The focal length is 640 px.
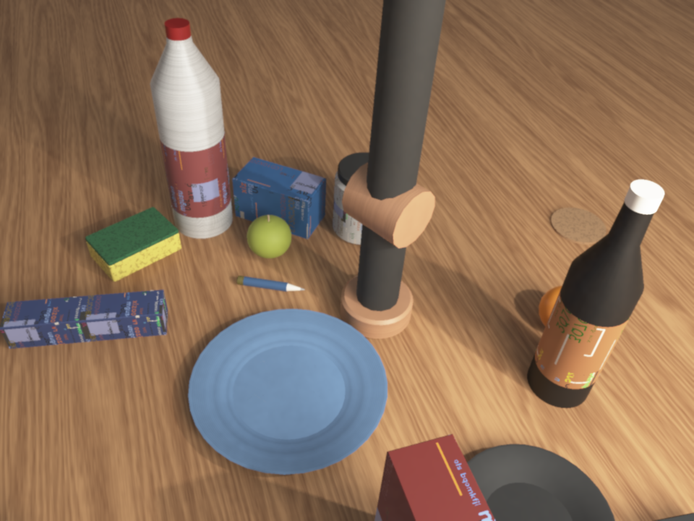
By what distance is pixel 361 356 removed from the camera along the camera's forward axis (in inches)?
31.33

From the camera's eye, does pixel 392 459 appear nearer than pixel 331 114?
Yes

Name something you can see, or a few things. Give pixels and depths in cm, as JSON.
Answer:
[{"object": "plate", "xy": [288, 391], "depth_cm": 76.4}, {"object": "coaster", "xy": [577, 226], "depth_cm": 101.8}]

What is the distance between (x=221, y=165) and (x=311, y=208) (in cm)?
14.4

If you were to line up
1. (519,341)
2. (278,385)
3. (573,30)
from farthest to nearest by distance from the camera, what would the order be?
(573,30), (519,341), (278,385)

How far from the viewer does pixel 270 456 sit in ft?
2.27

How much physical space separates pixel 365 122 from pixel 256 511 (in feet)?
2.54

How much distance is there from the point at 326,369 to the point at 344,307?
0.282 feet

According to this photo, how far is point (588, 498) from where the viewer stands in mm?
673

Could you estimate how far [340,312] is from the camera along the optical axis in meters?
0.85

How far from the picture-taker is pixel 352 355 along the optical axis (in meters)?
0.80

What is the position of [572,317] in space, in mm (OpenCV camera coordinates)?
(240, 60, 681)

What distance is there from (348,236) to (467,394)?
0.30 meters

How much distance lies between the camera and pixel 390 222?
69.6 centimetres

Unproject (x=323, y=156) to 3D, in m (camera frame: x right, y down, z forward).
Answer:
(-0.042, -0.183, 1.130)

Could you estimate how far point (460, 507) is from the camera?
481 mm

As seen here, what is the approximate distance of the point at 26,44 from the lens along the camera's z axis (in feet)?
4.53

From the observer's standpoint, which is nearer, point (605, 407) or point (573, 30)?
point (605, 407)
